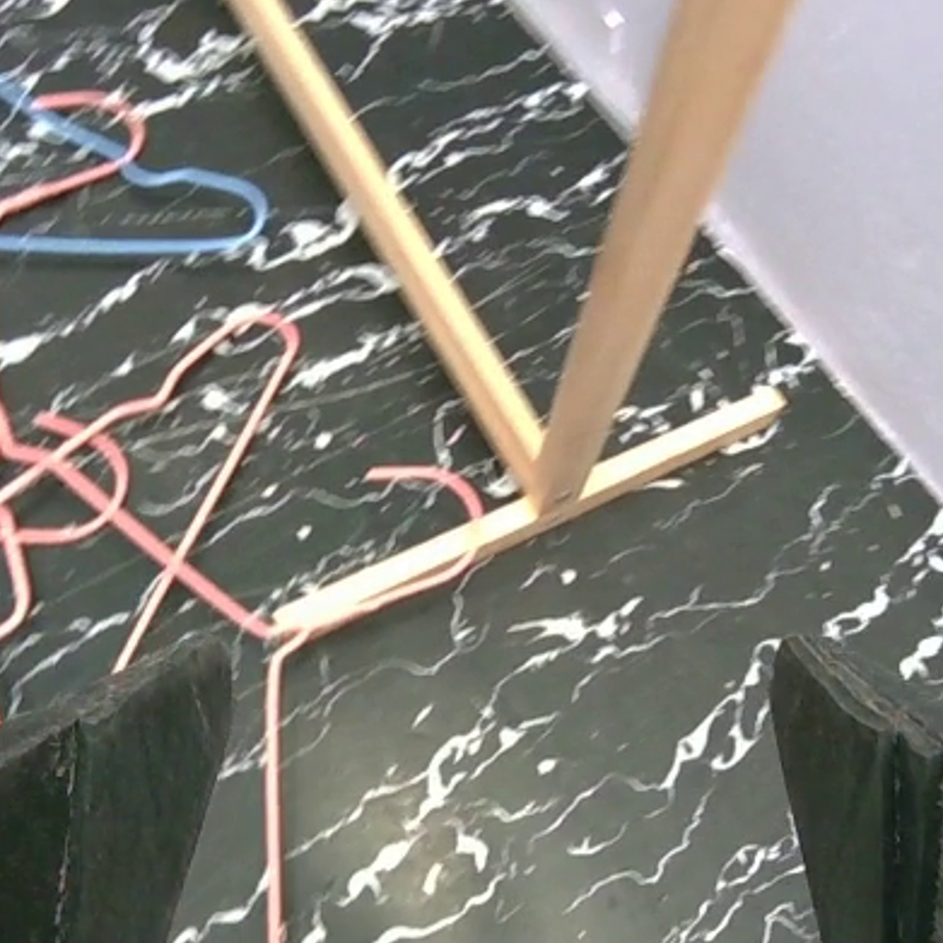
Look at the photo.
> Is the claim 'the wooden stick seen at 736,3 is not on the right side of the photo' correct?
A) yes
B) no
B) no
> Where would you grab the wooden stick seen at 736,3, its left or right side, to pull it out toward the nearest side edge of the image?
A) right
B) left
A) right
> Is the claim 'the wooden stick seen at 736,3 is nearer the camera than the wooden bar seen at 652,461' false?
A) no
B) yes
A) no
